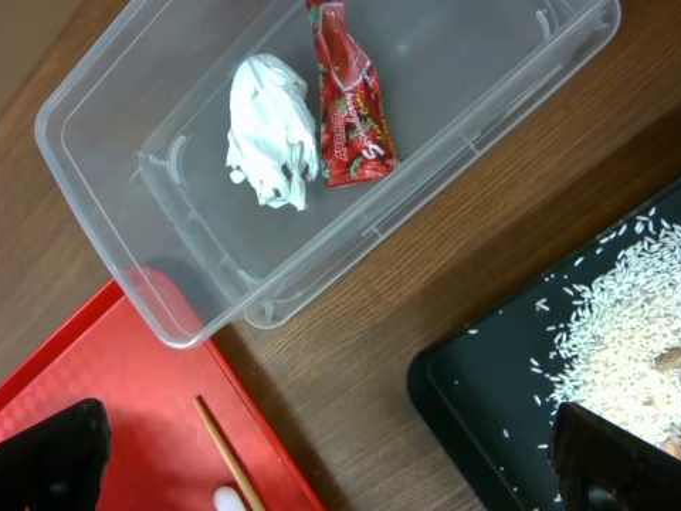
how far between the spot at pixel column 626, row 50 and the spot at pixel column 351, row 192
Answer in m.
0.192 m.
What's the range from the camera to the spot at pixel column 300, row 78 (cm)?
31.5 cm.
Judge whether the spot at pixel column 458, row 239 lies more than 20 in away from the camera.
No.
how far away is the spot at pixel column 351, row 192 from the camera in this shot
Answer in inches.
13.0 in.
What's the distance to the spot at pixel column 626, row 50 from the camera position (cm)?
28.5 cm.
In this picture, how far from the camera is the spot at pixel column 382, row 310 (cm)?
32.7 cm.
